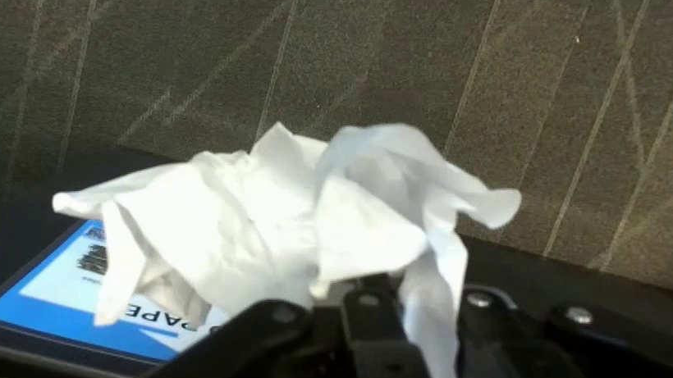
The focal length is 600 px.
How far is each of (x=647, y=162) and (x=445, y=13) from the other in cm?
42.7

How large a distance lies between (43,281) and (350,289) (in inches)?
13.38

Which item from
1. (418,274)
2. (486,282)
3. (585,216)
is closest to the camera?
(418,274)

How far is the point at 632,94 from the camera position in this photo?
1030 mm

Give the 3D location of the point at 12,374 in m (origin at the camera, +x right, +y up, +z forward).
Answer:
(-0.186, -0.107, 0.331)

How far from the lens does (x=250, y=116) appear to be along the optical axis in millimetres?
971

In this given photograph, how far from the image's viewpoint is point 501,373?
10.2 cm

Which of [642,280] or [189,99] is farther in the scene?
[642,280]

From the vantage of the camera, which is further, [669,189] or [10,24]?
[669,189]

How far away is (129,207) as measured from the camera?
166mm

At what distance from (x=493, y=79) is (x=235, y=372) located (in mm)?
961

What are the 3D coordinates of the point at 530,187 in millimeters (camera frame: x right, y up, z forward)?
(323, 3, 1047)

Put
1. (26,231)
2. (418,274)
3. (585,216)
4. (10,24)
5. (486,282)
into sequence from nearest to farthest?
(418,274)
(26,231)
(486,282)
(10,24)
(585,216)

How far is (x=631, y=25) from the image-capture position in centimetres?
100.2

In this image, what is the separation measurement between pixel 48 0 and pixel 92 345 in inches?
28.92

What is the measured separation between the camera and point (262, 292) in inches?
6.04

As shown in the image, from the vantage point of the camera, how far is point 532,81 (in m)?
1.01

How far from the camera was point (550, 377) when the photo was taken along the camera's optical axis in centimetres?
9.8

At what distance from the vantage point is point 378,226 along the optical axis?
0.15m

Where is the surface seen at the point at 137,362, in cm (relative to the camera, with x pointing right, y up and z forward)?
(-12.0, -10.5, 35.4)

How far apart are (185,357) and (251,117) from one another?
88.7 cm

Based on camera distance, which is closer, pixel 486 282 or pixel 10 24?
pixel 486 282

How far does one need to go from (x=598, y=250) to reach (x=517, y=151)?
231 mm
